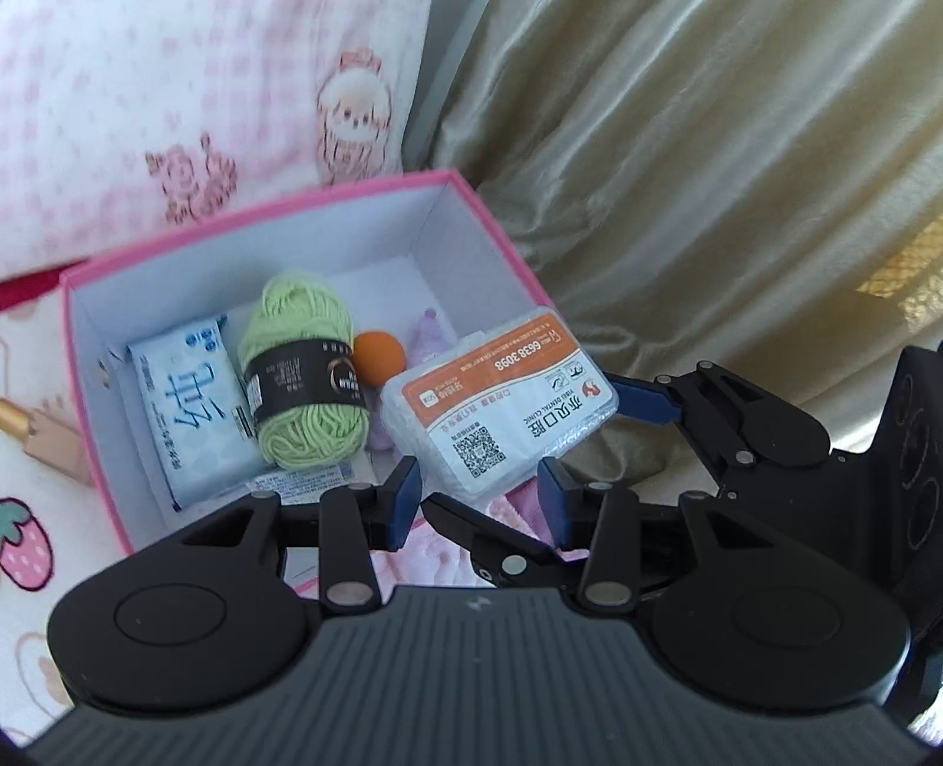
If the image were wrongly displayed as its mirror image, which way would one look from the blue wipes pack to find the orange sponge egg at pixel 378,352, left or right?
left
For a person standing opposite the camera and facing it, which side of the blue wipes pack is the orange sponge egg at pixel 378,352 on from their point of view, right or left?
left
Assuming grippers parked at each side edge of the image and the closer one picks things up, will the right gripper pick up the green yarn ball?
no
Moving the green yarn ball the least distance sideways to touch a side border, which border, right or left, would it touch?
left
